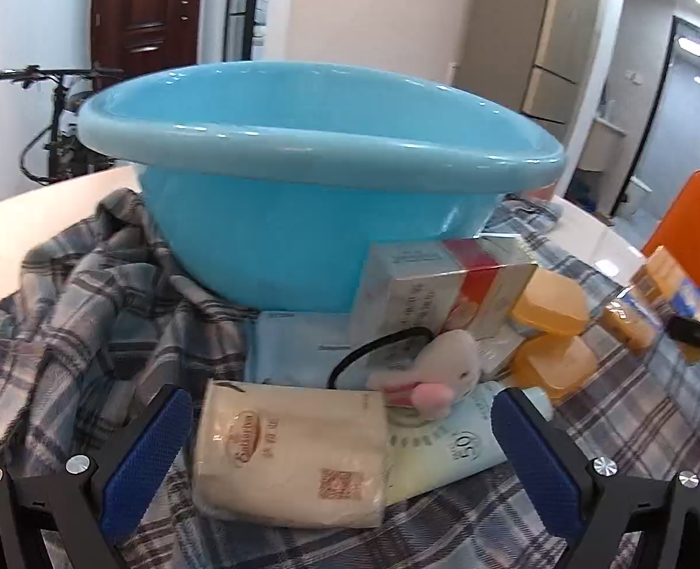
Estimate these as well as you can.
Pixel (303,199) or pixel (115,276): which one is nearer the camera? Answer in a sentence.

From the camera's viewpoint, the closer of pixel (303,199) and pixel (115,276) is pixel (303,199).

How far does pixel (582,142) lie from the point of view of this shot? In cm, please. Tell me briefly.

From the lens, pixel (582,142) is about 187.7 cm away.

Would pixel (482,316) be more than 8 cm from the camera in this shot? Write 1 for yes and 0 for no.

1

Less than 30 cm from the camera: is that where pixel (232,318) is? Write 1 for yes and 0 for no.

1

Pixel (190,17) and pixel (427,479): which of them is farther from the lens? Answer in a sentence.

When pixel (190,17) and pixel (427,479) are compared by camera distance, the farther is pixel (190,17).

How far from pixel (427,479) is pixel (482,316)? In cm, please. Answer in a sentence.

A straight line from pixel (482,316) to pixel (427,479) would be 8.4 cm long.

